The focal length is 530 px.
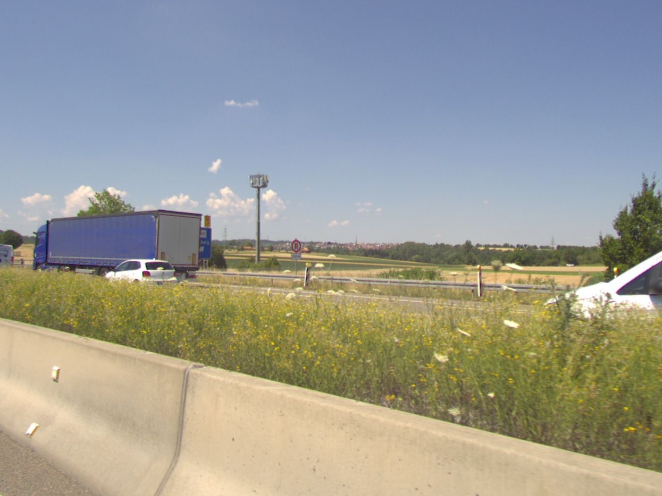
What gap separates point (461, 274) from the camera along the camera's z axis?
13.6ft

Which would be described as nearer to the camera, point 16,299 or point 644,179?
point 16,299

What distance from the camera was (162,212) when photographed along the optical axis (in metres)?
26.0

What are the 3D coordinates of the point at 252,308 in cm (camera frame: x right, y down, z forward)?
(-248, 186, 1676)

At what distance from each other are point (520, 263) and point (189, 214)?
2562 centimetres

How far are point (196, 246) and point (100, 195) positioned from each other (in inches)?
1326

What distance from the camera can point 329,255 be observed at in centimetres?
476

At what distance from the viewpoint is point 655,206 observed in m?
21.2

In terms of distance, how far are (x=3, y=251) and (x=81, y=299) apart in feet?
105

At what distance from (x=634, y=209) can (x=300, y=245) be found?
17402 millimetres

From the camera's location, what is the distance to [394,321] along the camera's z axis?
43.8 ft

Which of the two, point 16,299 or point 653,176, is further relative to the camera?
point 653,176

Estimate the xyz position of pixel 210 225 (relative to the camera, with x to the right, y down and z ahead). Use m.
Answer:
(-6.28, -1.12, 27.79)

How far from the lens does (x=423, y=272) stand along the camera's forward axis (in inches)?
1157

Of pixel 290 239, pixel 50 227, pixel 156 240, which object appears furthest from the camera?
pixel 50 227

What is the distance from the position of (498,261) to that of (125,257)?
93.9 feet

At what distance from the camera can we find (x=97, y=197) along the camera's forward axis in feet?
180

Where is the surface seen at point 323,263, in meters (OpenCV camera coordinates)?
(-0.07, 0.12, 4.28)

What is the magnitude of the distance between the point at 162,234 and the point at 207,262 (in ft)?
8.42

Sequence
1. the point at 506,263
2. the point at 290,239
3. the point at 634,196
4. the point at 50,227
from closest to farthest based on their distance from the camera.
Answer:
the point at 506,263 < the point at 634,196 < the point at 290,239 < the point at 50,227

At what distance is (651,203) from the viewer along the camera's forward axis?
21278mm

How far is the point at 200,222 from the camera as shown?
2715 centimetres

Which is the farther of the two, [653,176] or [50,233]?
[50,233]
